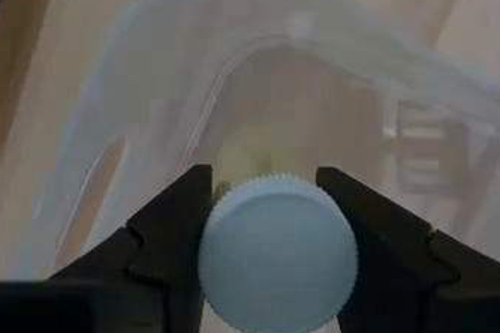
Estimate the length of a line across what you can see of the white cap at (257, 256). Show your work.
Physical span: about 2.4 cm
Endpoints: (199, 256), (357, 256)
Apparent span = 357 - 199 = 158 px
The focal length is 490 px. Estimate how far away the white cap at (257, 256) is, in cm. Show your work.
Depth = focal length * physical span / apparent span = 490 * 2.4 / 158 = 7.4 cm
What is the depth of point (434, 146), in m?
0.142
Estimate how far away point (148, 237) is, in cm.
7.2
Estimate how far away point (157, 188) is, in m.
0.152
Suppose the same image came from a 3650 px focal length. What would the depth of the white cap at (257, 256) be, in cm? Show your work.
Depth = focal length * physical span / apparent span = 3650 * 2.4 / 158 = 55.4 cm
